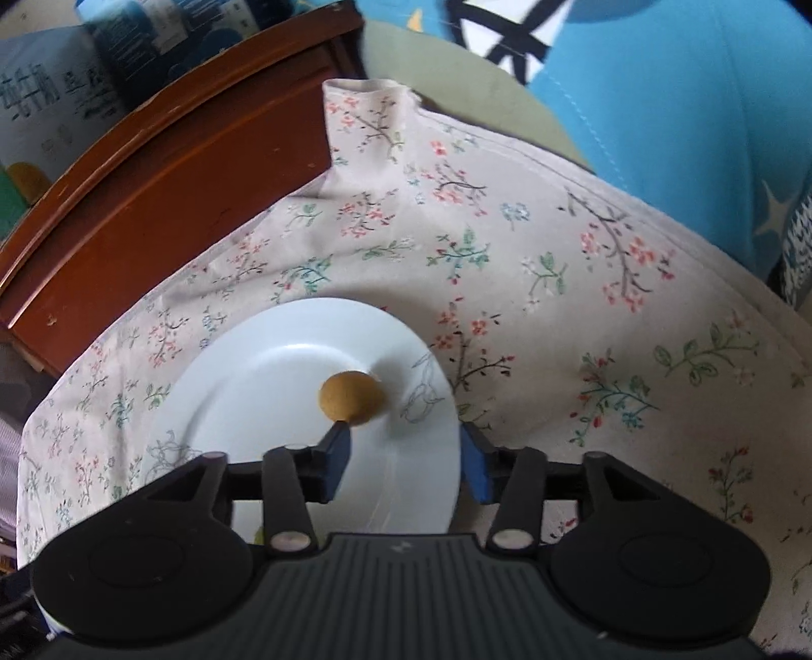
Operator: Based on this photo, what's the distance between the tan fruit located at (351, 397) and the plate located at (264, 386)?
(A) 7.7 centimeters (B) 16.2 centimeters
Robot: A
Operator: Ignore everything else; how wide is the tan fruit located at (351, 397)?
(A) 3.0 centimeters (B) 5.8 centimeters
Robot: A
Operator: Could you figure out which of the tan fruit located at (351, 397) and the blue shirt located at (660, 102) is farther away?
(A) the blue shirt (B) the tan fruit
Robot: B
